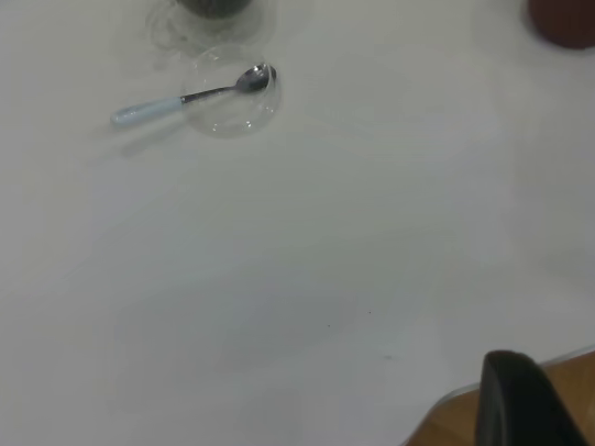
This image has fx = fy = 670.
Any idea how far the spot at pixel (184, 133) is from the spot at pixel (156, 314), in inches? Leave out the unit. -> 6.4
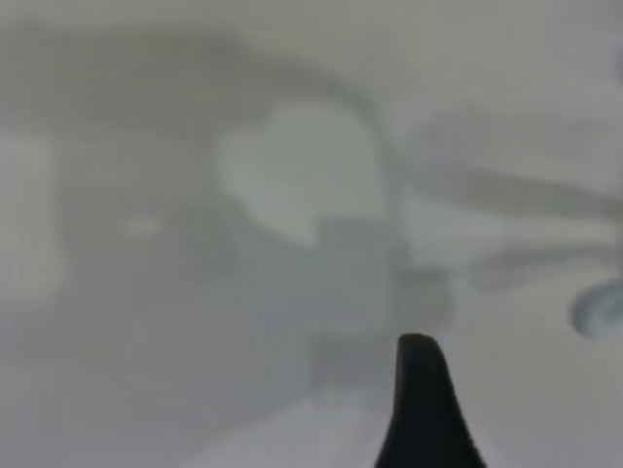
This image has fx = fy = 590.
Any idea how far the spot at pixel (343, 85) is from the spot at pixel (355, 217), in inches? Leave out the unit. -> 1.8
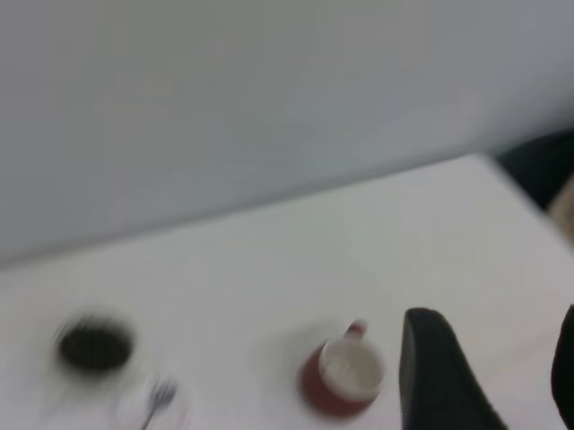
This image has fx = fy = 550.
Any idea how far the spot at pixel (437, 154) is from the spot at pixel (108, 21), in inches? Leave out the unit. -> 27.5
